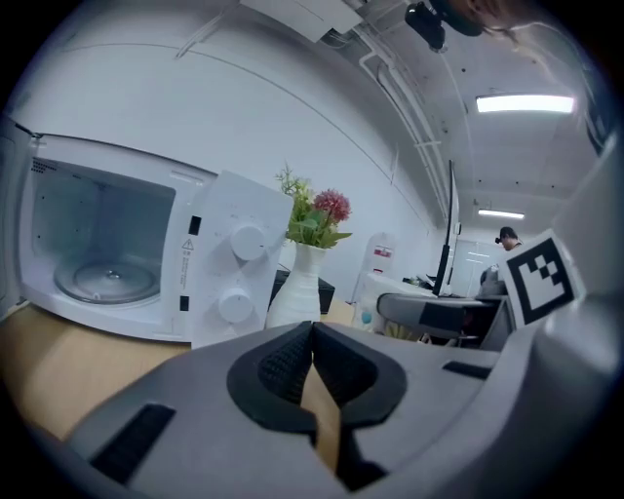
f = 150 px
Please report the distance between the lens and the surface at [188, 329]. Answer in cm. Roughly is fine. around 15 centimeters
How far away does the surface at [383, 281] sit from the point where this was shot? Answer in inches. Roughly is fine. around 6 inches
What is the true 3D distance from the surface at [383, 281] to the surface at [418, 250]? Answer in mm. around 3847 millimeters
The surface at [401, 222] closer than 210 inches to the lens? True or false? true
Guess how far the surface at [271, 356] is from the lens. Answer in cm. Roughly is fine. around 6 centimeters
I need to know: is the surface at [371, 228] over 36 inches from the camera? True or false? true
